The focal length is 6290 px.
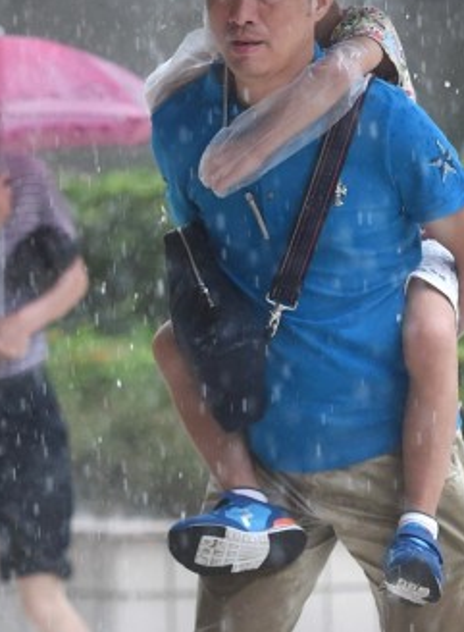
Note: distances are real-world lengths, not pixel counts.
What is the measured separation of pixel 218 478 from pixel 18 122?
8.22 metres

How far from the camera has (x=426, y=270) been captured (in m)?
11.6

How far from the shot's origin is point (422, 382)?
11433 mm

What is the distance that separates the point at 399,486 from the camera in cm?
1160

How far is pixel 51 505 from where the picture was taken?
17869 millimetres

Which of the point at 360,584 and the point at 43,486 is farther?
the point at 360,584

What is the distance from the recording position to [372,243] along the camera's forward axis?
452 inches

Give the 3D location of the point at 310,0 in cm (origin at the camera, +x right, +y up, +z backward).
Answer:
(15, 58, -1167)

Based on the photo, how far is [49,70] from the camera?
66.1 feet

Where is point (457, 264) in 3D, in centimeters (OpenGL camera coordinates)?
(42, 9, -1171)

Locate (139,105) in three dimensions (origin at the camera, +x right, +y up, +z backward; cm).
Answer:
(-30, 69, -2072)

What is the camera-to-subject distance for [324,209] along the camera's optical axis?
11.4m

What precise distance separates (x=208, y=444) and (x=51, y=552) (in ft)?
20.2

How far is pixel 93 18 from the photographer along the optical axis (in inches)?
1304

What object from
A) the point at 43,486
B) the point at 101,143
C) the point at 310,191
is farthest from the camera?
the point at 101,143

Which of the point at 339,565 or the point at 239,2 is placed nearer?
the point at 239,2

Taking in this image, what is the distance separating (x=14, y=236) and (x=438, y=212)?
6908mm

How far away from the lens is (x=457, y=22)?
98.3ft

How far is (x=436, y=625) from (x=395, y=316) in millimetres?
587

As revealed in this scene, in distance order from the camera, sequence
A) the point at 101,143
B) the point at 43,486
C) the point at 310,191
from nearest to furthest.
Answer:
the point at 310,191 → the point at 43,486 → the point at 101,143

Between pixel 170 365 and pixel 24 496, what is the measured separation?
19.5 feet

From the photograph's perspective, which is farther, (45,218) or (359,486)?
(45,218)

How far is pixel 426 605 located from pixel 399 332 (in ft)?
1.71
